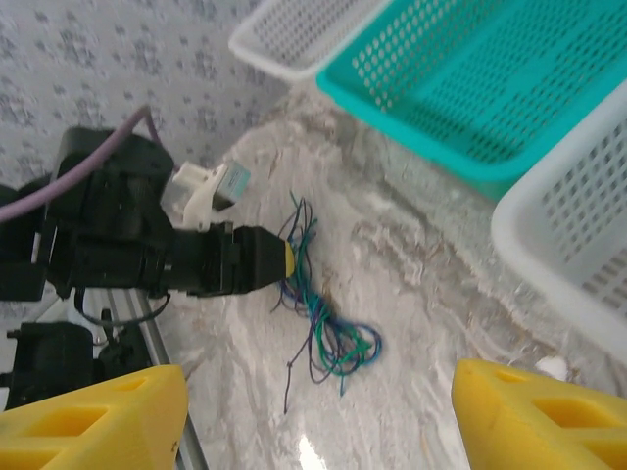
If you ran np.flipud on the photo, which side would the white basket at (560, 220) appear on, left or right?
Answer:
right
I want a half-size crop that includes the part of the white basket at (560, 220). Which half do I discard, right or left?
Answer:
left
